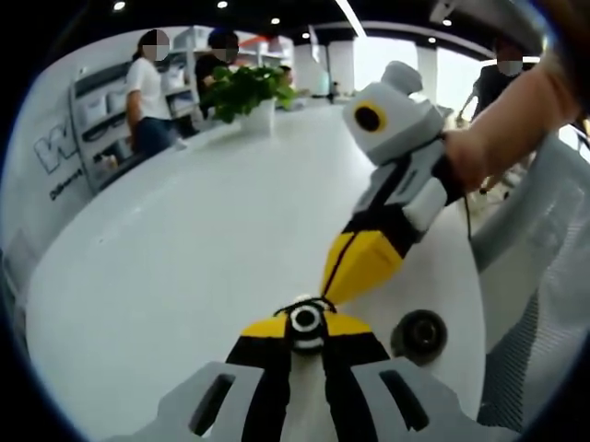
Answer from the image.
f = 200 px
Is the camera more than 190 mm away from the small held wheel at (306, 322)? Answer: No
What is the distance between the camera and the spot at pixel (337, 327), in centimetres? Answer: The spot at pixel (337, 327) sits about 9.0 cm away.
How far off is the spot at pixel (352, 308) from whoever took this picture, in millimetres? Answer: Roughly 144 mm.
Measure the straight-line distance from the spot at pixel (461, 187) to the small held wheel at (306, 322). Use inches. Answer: Just about 6.8 in.
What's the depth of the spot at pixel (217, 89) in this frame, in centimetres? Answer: It's about 51.3 cm away.
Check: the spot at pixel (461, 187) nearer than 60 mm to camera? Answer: No
